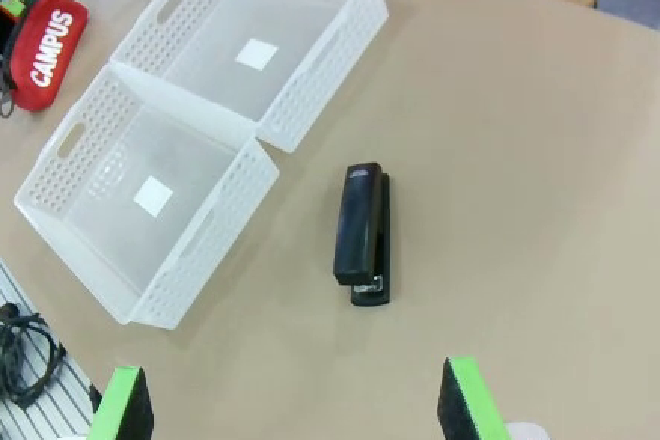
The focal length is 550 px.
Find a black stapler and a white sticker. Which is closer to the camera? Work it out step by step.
Black stapler: pixel (362, 255), depth: about 41.1 cm
White sticker: pixel (258, 51), depth: about 63.3 cm
Depths: 41.1 < 63.3
Answer: black stapler
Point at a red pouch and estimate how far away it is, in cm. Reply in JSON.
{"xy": [42, 42], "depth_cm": 82.4}
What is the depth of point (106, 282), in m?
0.543
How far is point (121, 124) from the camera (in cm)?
68.8
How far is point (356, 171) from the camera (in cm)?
46.2
